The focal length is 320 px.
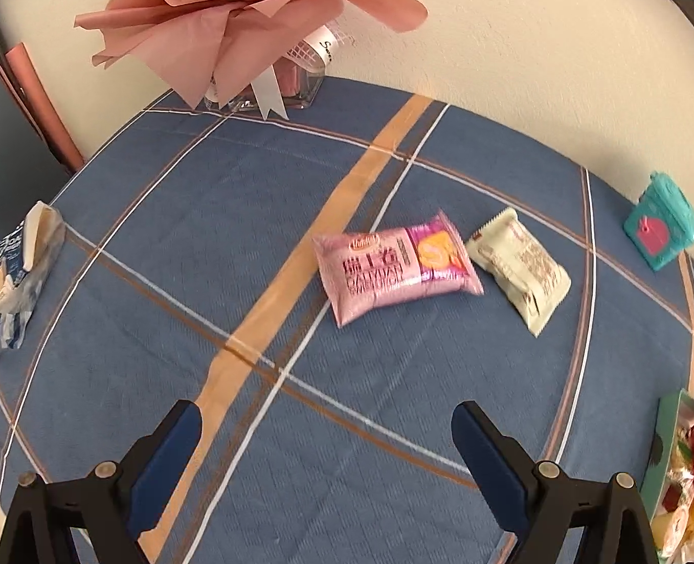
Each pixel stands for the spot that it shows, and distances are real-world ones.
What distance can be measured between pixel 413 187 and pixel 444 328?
131 mm

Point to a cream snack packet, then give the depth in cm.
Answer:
(520, 270), 21.0 cm

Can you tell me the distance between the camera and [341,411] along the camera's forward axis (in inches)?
7.14

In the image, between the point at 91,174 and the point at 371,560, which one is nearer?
the point at 371,560

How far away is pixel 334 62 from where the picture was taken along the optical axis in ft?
1.215

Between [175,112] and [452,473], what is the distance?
534mm

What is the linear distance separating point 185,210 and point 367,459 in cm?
25.9

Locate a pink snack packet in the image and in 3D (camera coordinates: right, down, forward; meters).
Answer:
[398, 272], at (0.031, -0.006, 0.190)

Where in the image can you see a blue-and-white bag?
[14, 282]

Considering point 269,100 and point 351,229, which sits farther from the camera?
point 269,100

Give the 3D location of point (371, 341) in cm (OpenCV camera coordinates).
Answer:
(1.6, 3.9, 20.4)

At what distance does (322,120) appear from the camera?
326mm

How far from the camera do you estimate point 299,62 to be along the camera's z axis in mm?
241

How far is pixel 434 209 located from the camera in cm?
25.7

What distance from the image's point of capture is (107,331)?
0.669 feet

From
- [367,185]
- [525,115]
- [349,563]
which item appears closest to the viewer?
[349,563]

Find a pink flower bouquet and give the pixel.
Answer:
(234, 21)

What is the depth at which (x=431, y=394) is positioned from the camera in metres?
0.187

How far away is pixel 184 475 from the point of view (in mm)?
156

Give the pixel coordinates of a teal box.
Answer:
(661,221)

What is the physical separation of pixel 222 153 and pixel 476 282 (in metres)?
0.281

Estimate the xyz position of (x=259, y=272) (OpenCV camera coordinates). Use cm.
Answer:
(-6.5, -0.8, 22.9)
